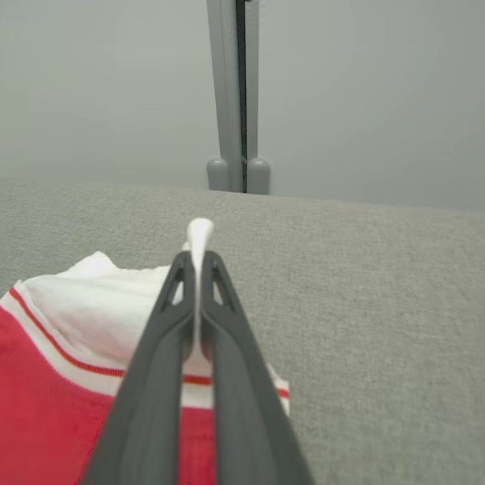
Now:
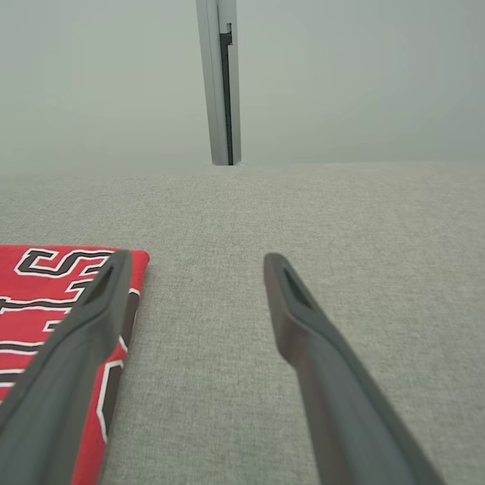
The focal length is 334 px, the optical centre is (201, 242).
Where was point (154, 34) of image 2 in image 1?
out of view
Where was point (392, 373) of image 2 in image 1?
out of view
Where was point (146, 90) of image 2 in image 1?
[134, 58]
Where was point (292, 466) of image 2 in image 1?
out of view
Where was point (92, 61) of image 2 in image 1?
[64, 16]
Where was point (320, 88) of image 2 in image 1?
[368, 69]
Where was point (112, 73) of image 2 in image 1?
[90, 33]
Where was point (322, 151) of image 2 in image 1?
[361, 152]
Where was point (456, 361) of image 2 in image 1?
out of view
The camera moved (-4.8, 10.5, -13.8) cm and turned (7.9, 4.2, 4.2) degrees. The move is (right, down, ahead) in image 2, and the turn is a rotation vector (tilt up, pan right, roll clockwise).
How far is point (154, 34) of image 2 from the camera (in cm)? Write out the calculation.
Same point in image 1: out of view, so can't triangulate
Estimated depth ≈ 60.6 cm
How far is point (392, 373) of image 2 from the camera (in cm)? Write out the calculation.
Same point in image 1: out of view, so can't triangulate
Estimated depth ≈ 17.2 cm
